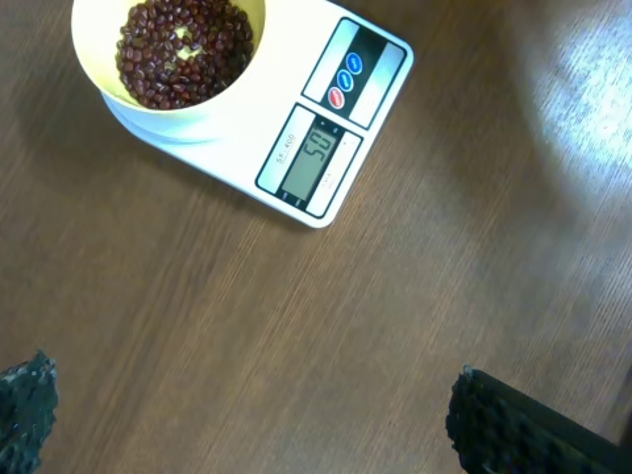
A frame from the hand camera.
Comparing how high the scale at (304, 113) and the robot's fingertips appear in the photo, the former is higher.
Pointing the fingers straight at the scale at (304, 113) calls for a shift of 32 mm to the right and 17 mm up.
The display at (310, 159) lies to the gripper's right.
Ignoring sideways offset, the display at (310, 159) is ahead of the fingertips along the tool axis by 229 mm.
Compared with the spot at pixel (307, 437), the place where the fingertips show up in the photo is higher.
